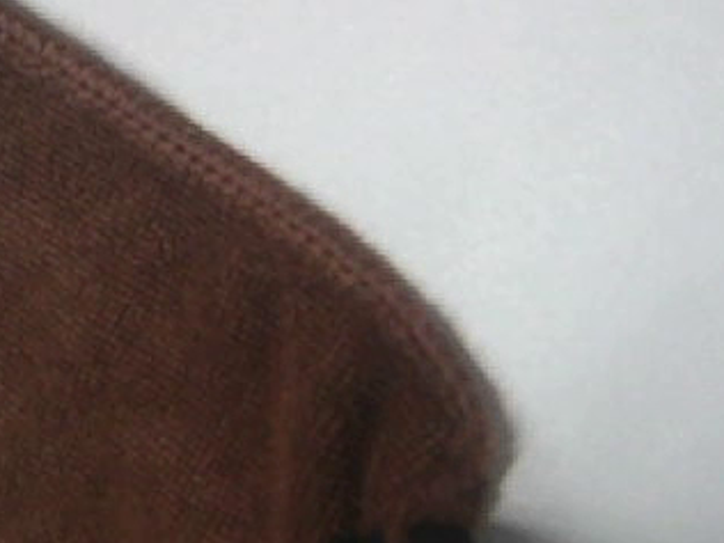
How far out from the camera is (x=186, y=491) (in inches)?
5.31

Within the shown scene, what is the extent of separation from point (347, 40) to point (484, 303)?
0.110 feet

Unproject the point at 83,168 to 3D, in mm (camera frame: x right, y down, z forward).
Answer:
(-34, -12, 142)

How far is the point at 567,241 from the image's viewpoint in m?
0.12

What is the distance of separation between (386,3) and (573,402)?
4.8 cm

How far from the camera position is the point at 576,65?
11.9cm

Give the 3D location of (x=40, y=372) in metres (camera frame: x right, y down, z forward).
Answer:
(-0.040, 0.013, 0.144)

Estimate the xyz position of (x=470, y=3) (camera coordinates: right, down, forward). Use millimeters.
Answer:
(12, -29, 124)

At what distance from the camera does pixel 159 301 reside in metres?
0.14

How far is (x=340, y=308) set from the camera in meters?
0.13

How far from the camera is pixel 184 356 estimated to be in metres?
0.14

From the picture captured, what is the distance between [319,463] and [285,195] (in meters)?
0.03

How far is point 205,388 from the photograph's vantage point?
135mm

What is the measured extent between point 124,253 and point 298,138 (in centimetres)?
2.6

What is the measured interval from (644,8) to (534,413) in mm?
43

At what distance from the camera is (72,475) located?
142 mm

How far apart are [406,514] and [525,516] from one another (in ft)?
0.04

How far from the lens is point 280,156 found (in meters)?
0.13
